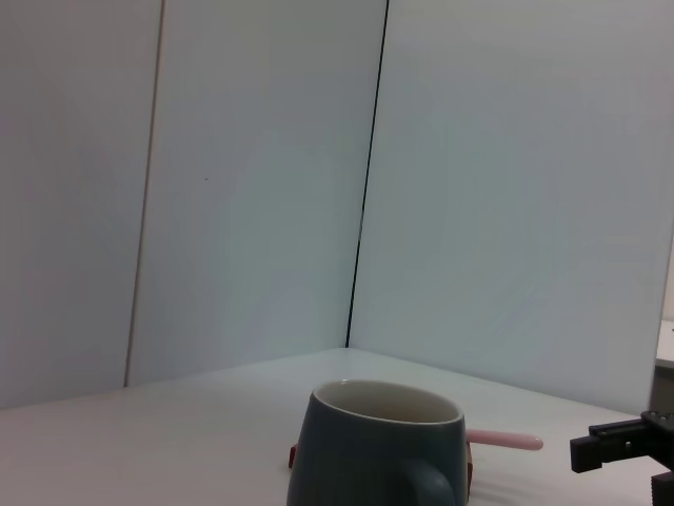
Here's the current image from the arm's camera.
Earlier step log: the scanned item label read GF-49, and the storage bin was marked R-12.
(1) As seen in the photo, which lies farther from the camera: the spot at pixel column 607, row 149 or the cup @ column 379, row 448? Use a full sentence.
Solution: Between the spot at pixel column 607, row 149 and the cup @ column 379, row 448, the object deeper in the scene is the spot at pixel column 607, row 149.
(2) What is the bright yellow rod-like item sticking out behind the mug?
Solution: The rod-like item is pink, not yellow, and what it is exactly isn't clear.
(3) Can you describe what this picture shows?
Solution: A dark mug with a pale interior sits on a white surface in front of plain pale panels, with a pink rod-like item behind it and a black gripper part at the right edge.
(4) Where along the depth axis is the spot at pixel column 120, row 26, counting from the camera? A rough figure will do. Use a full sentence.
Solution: The distance between the camera and the spot at pixel column 120, row 26 comes out to 0.56 meters.
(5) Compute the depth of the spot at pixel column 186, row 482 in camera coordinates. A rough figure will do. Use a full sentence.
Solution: From the lens, the spot at pixel column 186, row 482 is about 0.42 meters away.
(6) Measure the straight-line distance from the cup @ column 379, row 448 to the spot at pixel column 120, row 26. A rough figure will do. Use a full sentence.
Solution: The cup @ column 379, row 448 and the spot at pixel column 120, row 26 sit about 0.44 meters from each other.
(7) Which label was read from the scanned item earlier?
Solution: The scanned item label read GF-49.
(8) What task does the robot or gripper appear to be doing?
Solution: It seems to be approaching or handling items on a table around a mug, though the exact task isn't clear.
